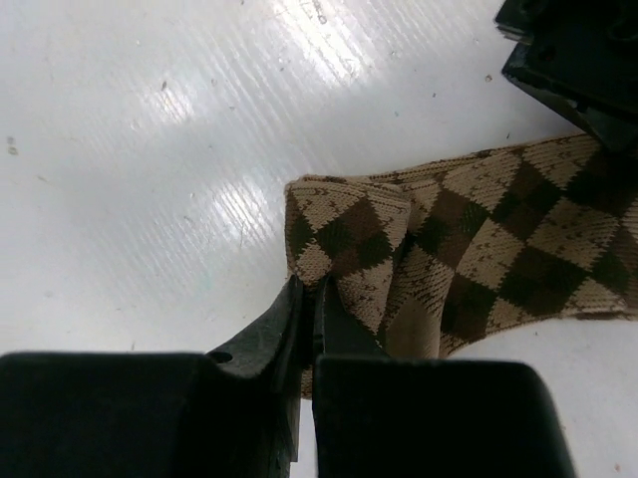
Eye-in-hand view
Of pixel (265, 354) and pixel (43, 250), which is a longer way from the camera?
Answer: pixel (43, 250)
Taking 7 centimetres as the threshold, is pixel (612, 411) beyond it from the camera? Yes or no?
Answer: yes
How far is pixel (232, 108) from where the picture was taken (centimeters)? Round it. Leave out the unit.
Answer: 17
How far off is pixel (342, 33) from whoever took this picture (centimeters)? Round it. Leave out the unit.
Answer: 17
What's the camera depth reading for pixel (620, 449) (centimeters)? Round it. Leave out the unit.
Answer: 17
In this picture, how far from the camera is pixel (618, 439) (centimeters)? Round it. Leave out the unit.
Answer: 17
